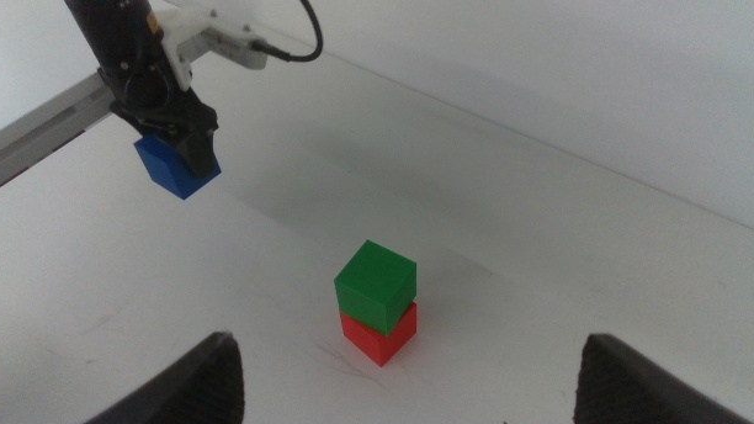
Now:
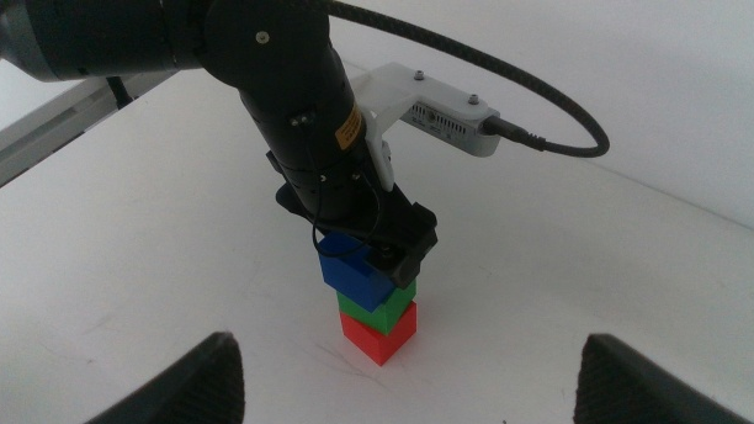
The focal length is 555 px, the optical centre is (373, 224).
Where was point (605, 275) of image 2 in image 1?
[605, 275]
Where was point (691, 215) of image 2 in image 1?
[692, 215]
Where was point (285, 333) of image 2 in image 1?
[285, 333]
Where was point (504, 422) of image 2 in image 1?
[505, 423]
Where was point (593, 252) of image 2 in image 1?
[593, 252]
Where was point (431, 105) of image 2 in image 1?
moved
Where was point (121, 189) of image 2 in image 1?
[120, 188]
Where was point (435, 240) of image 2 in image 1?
moved
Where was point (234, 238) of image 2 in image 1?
[234, 238]
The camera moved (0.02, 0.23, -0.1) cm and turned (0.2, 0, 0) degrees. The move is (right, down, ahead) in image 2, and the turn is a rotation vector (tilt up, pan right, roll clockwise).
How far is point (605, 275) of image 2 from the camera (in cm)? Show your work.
Same point in image 1: (605, 275)
Lens distortion: small
With the camera's turn undone = (605, 275) rotated by (-0.2, 0, 0) degrees = (605, 277)
Disparity in y = 277 − 275 = 2 px, too small to triangulate
Estimated depth ≈ 57.1 cm
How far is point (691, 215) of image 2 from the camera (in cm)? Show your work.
Same point in image 1: (692, 215)
Lens distortion: small
With the camera's turn undone = (692, 215) rotated by (-0.2, 0, 0) degrees = (692, 217)
Disparity in y = 217 − 215 = 2 px, too small to triangulate
Estimated depth ≈ 62.0 cm
